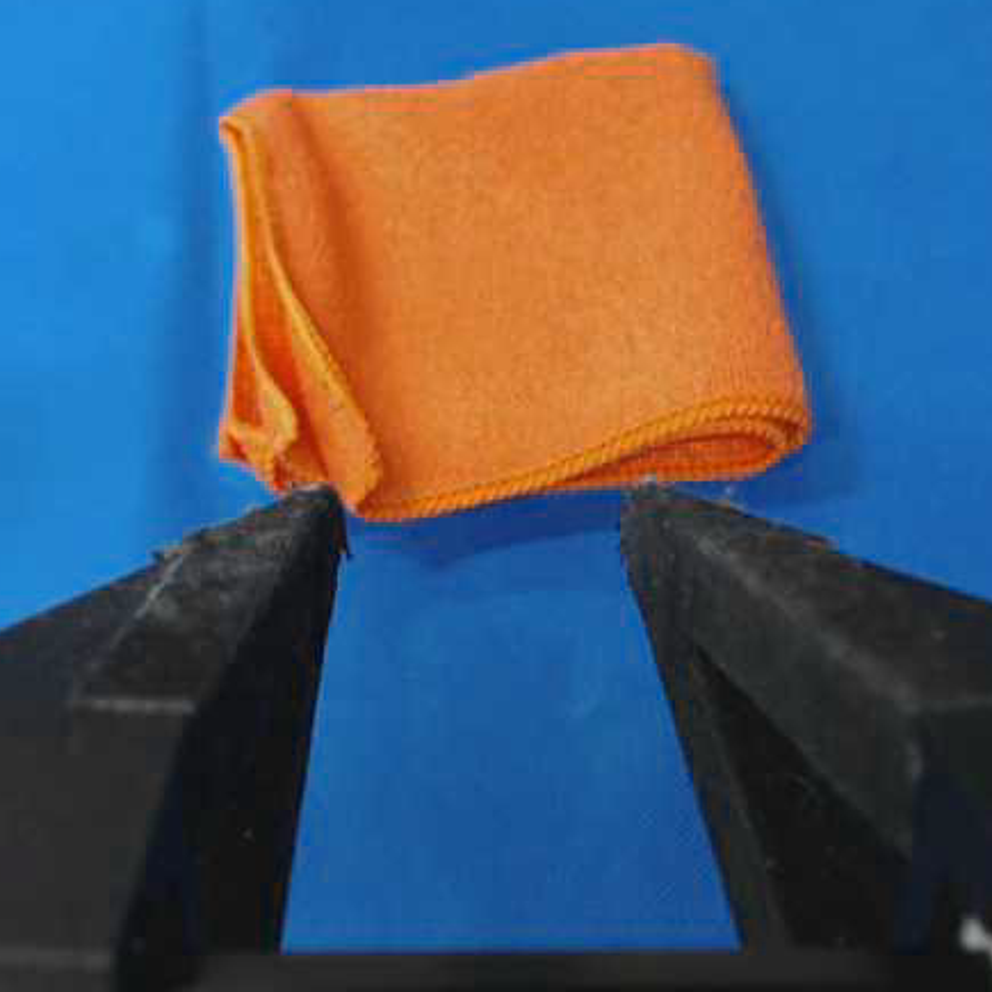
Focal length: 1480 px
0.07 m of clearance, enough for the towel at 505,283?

No

